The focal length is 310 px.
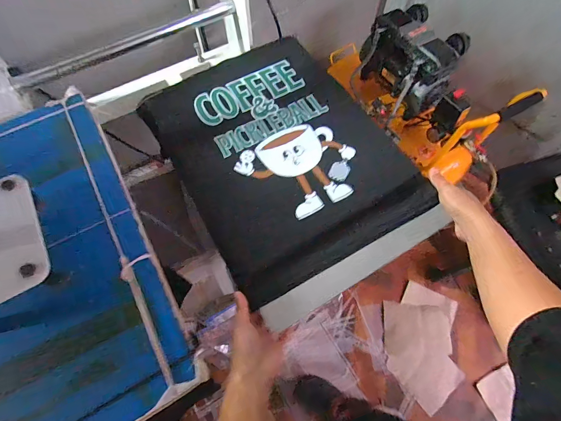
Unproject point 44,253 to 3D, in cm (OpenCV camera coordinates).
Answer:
(-32.5, 5.8, 42.2)

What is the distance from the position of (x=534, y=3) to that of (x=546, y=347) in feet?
3.702

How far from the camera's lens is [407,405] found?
1.150 meters

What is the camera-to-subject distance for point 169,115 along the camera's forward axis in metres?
0.667

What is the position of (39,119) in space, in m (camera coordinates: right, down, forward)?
(-0.481, -0.182, 0.613)

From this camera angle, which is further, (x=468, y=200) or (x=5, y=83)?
(x=5, y=83)

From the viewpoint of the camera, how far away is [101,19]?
2.724 ft

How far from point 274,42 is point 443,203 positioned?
599 mm

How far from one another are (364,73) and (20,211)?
3.355ft

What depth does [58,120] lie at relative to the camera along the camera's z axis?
0.634 meters

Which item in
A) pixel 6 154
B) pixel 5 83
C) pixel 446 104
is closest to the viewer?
pixel 6 154

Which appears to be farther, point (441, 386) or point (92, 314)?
point (441, 386)

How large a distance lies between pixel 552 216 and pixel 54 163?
1298mm

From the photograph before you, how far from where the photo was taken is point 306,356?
4.083ft

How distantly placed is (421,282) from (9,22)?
5.036 feet

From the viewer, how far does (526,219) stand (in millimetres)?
949

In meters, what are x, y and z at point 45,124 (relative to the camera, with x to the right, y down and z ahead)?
(-0.474, -0.174, 0.620)

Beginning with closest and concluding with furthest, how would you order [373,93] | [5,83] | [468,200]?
[468,200]
[5,83]
[373,93]

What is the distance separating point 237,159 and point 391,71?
0.647 meters

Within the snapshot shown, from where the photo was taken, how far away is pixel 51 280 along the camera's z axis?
48.0 centimetres

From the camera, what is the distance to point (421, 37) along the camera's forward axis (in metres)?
0.866

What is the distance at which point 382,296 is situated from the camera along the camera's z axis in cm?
131.4

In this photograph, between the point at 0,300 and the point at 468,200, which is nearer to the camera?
the point at 0,300
